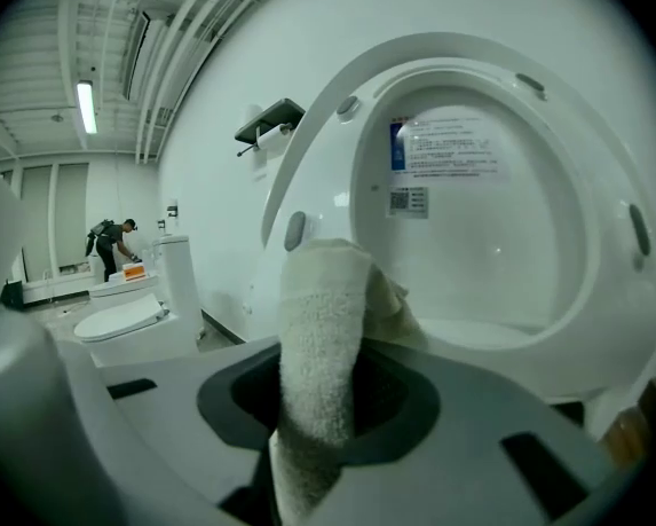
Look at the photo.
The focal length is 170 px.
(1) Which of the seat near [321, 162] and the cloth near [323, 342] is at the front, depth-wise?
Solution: the cloth
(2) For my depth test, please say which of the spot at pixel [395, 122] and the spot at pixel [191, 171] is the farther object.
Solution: the spot at pixel [191, 171]
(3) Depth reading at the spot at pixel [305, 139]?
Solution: 20.0 cm
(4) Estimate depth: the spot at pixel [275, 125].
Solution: 46.9 cm
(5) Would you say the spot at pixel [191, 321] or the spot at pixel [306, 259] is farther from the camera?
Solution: the spot at pixel [191, 321]
